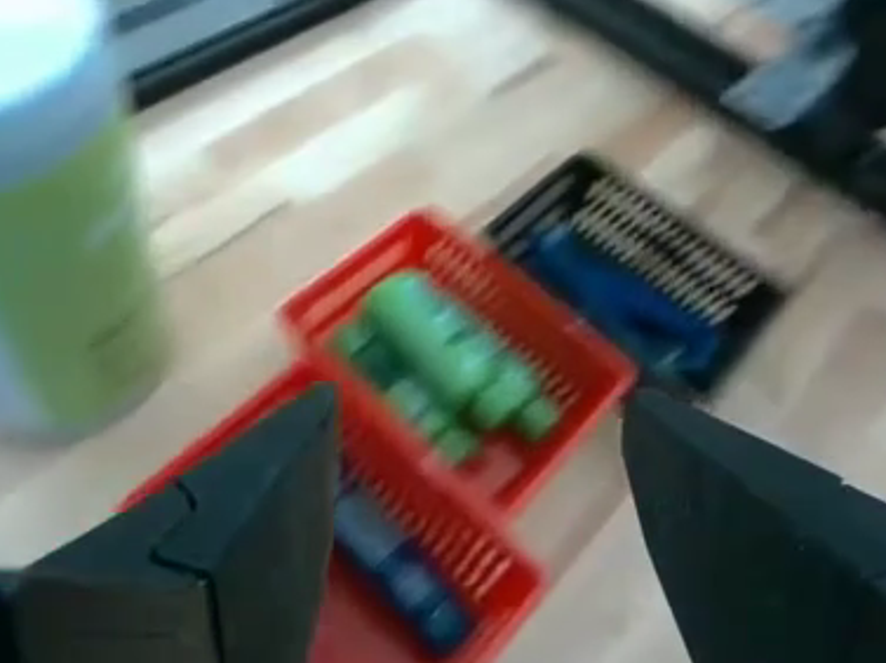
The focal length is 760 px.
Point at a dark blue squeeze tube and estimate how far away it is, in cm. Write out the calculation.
Location: (379, 548)
Edges: (375, 587), (419, 548)
Size in the image = √((419 − 375)² + (587 − 548)²) = 59 px
True size ≈ 2.6 cm
Depth = focal length × true size ÷ size in the image = 760 × 2.6 ÷ 59 = 33.5 cm
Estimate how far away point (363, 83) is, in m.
0.581
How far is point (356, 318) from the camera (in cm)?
41.8
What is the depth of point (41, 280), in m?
0.289
